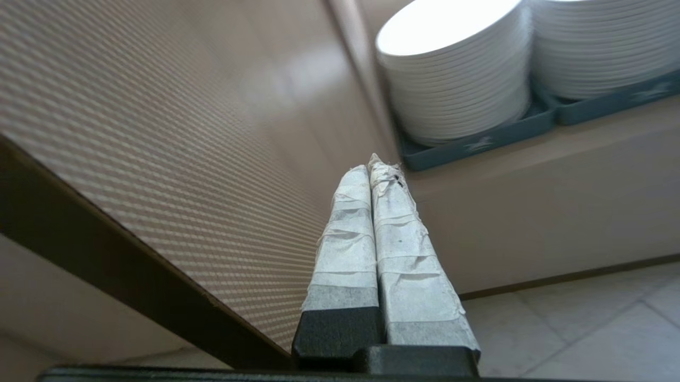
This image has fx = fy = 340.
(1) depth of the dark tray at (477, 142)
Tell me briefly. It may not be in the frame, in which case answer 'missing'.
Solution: Somewhere near 24.0 inches.
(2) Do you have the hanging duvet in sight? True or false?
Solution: false
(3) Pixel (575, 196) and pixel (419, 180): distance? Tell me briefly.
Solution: 10.9 inches or so.
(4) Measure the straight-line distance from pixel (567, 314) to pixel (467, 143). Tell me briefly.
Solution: Roughly 18.5 inches.
